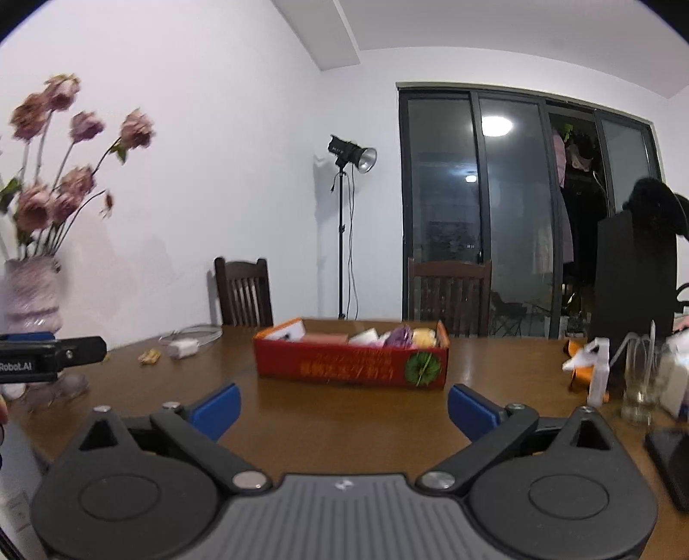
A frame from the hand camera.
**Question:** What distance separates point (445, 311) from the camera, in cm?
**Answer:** 152

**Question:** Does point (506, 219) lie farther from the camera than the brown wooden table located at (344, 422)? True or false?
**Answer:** True.

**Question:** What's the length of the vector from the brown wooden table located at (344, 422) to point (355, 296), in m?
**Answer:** 1.86

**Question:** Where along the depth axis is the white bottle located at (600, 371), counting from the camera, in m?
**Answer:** 0.35

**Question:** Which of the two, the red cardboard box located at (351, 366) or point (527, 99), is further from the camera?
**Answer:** point (527, 99)

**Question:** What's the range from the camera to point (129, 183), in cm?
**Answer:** 69

